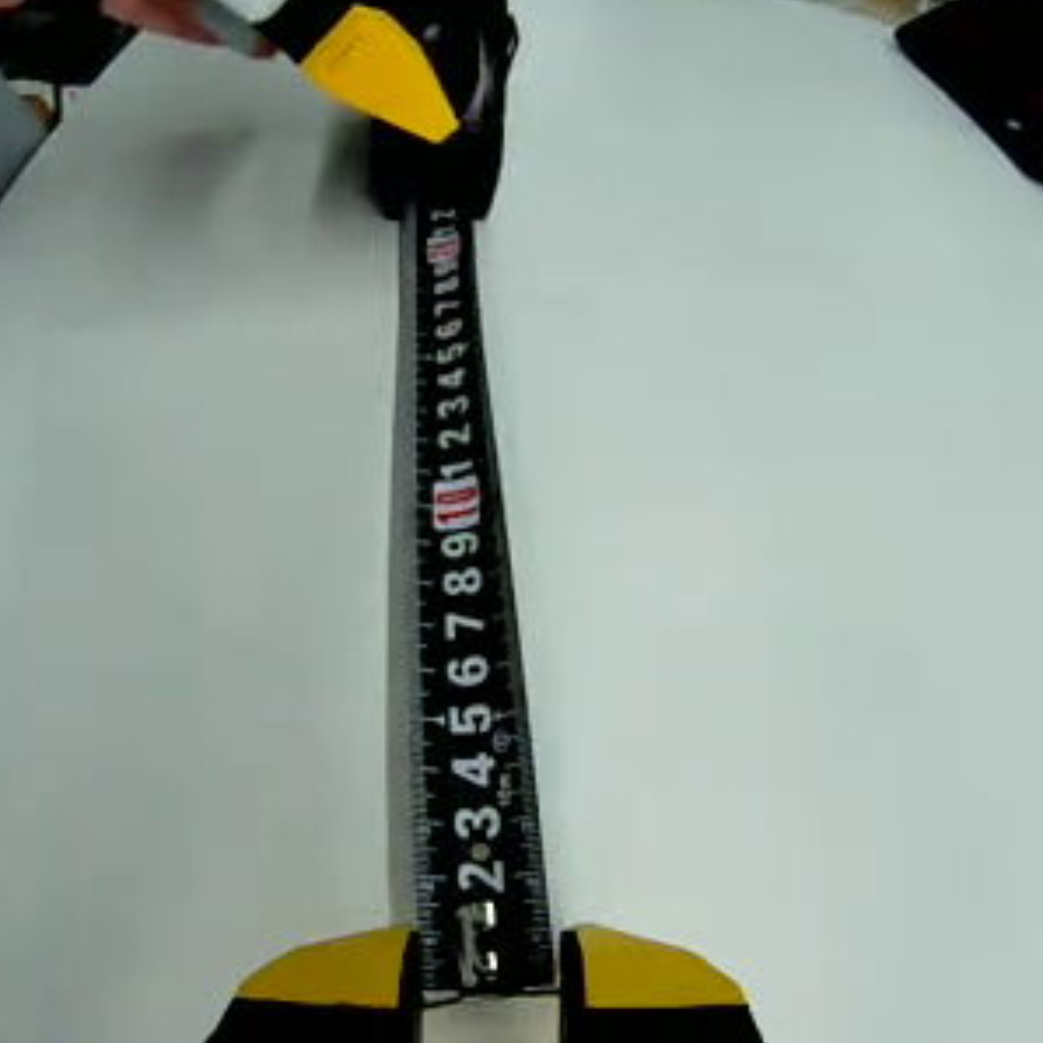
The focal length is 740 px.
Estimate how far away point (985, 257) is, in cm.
25.5
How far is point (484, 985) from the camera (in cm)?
10.6
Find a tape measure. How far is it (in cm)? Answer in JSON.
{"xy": [477, 845], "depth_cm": 12.3}
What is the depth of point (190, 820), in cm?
13.9
